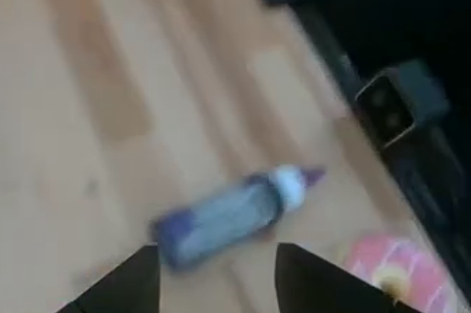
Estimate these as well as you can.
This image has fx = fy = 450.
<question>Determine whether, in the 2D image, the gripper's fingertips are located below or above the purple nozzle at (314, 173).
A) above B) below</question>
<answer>B</answer>
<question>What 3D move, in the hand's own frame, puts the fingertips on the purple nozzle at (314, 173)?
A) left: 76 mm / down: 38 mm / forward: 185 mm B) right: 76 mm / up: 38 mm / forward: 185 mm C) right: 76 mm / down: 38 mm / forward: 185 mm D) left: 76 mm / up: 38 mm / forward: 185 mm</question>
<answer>C</answer>
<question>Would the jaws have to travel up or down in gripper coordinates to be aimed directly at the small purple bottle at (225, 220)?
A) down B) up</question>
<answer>A</answer>
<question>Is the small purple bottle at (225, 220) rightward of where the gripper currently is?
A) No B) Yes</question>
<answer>B</answer>
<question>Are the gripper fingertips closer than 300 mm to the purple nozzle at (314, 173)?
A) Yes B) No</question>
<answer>A</answer>
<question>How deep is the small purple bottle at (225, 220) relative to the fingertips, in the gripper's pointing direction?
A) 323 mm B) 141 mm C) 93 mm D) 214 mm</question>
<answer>B</answer>
